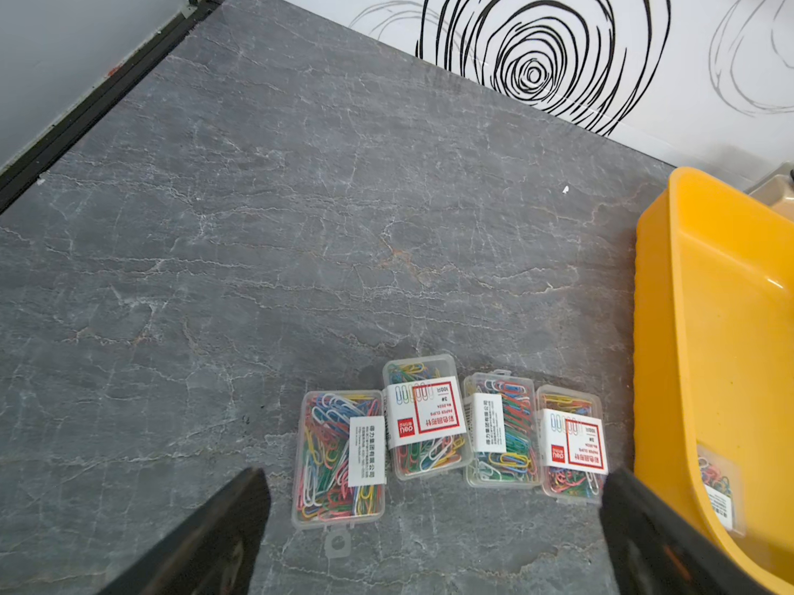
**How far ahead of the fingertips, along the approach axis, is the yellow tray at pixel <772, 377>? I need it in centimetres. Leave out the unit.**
22.7

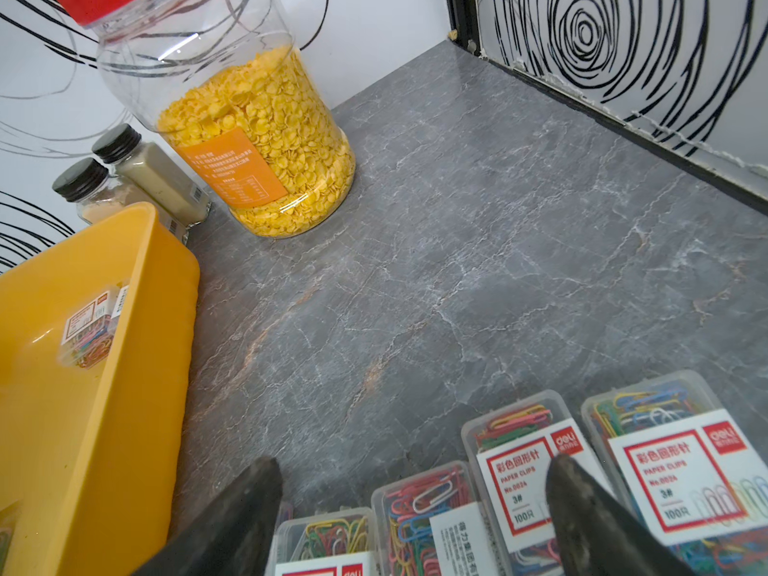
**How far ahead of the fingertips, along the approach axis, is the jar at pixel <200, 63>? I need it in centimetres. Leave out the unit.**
19.2

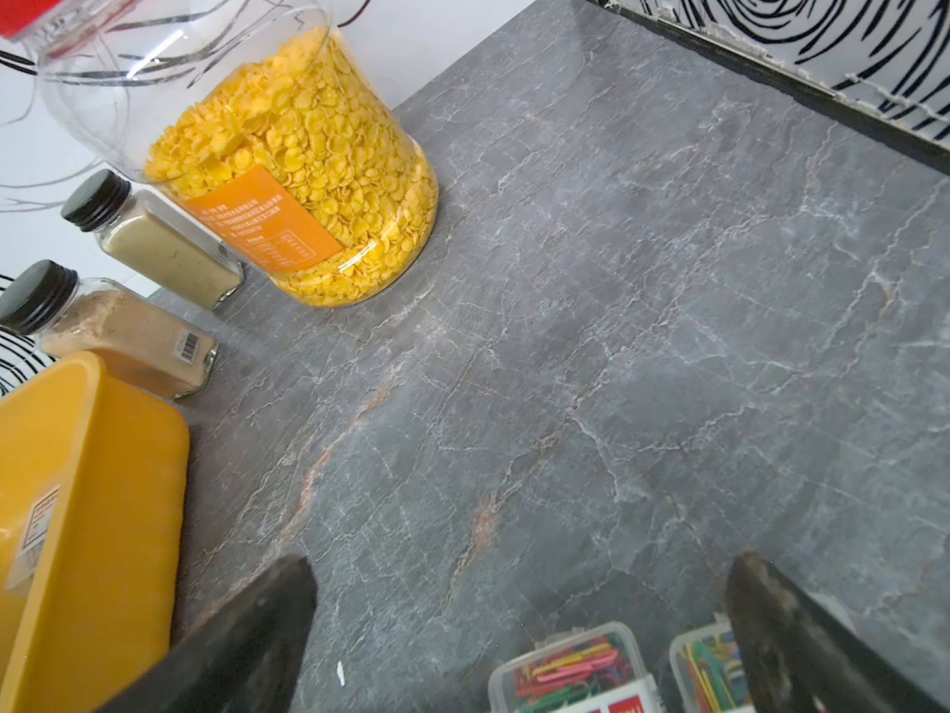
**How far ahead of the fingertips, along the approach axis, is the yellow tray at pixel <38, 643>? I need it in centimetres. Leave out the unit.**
3.3

